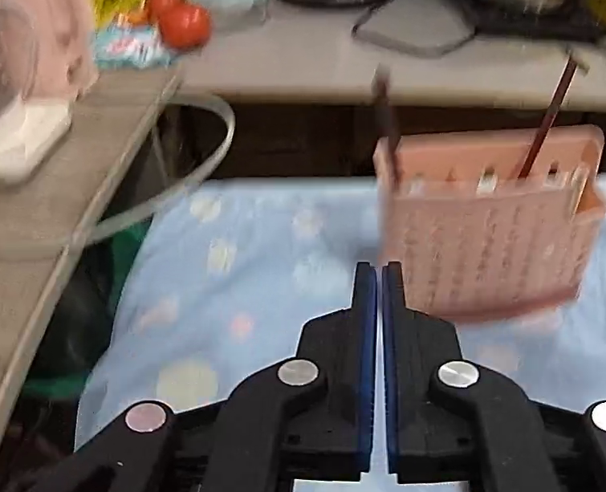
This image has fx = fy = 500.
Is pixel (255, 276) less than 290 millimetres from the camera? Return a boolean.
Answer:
false
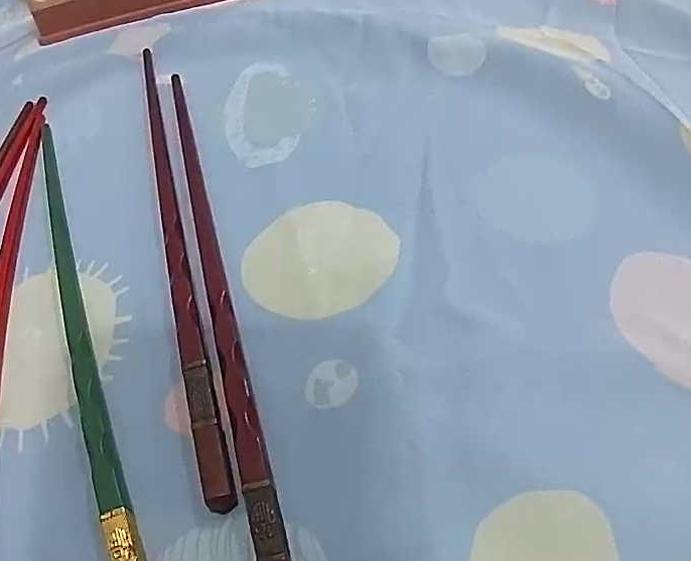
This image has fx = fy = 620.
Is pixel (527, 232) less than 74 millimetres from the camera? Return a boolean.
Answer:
false
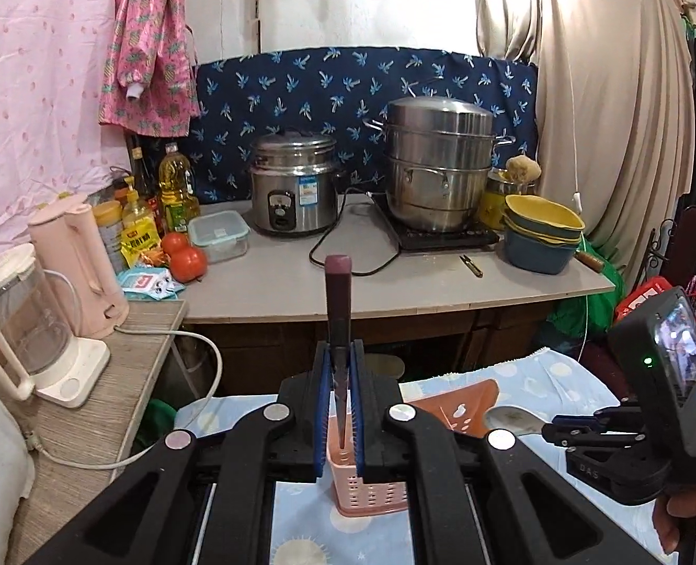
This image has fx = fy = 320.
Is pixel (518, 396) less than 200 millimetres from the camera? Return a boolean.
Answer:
false
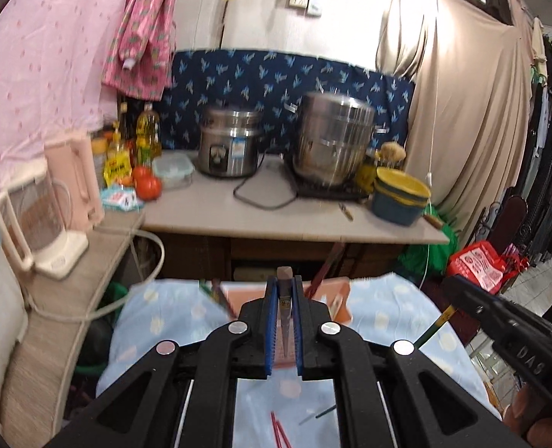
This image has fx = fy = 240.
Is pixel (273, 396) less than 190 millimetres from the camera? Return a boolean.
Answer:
false
